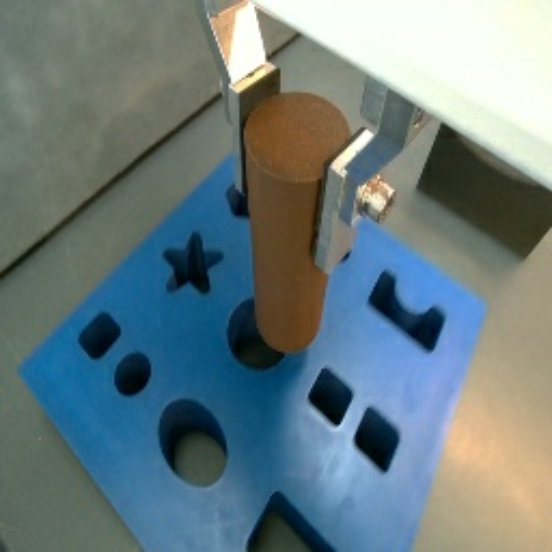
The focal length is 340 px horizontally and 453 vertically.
Looking at this photo, is point x=277, y=113 or point x=445, y=462 farther from where the picture was taken? Reply in plain English. -> My answer is point x=445, y=462.
Looking at this photo, is point x=507, y=309 or point x=37, y=412 farther from where the picture was taken? Reply in plain English. -> My answer is point x=507, y=309.
Looking at this photo, is point x=72, y=419 or point x=505, y=339 farther from where the picture was taken? Reply in plain English. -> My answer is point x=505, y=339.
Any idea how far point x=507, y=309 is from point x=72, y=419? In inches, please. Reply in plain English. -> ~14.0 inches
